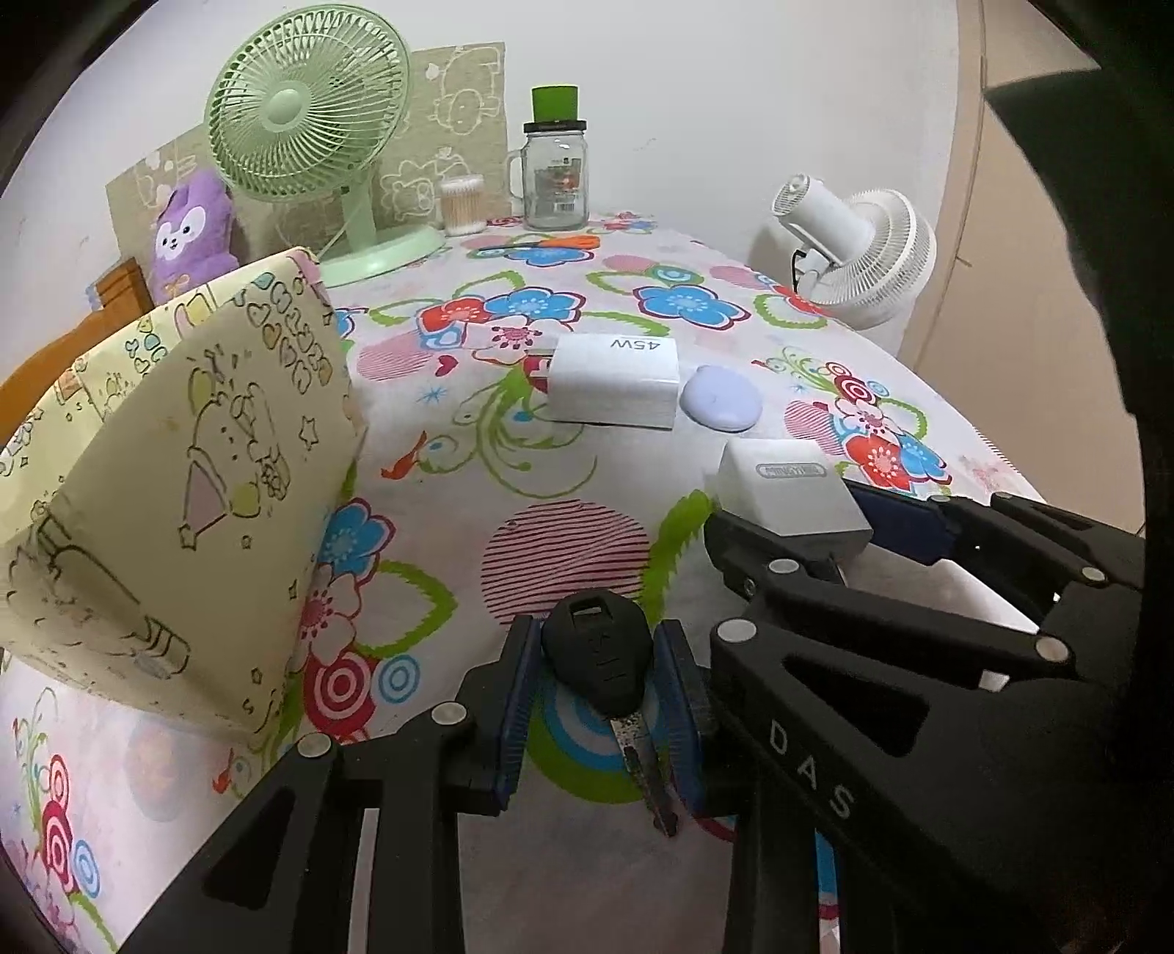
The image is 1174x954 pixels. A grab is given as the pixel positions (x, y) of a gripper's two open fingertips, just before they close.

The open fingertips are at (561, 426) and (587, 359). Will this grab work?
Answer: Yes

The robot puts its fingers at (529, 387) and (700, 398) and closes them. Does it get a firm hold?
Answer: Yes

